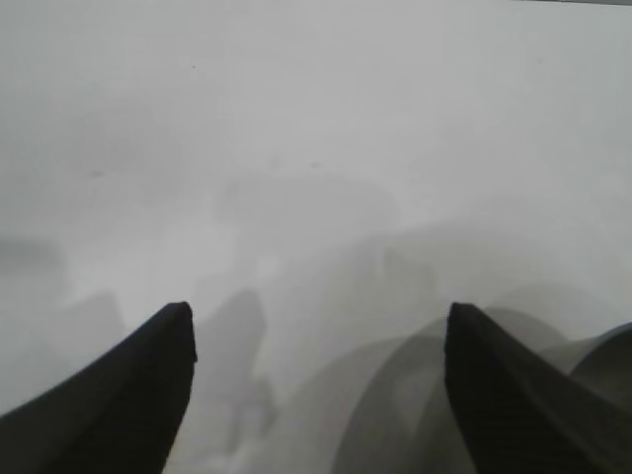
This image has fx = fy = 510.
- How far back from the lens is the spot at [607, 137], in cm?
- 39.9cm
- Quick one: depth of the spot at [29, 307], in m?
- 0.197m
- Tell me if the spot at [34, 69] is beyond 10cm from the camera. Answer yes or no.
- yes
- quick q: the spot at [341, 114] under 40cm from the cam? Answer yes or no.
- yes
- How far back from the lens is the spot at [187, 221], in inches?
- 9.1in
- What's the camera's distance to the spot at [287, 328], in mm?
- 244mm
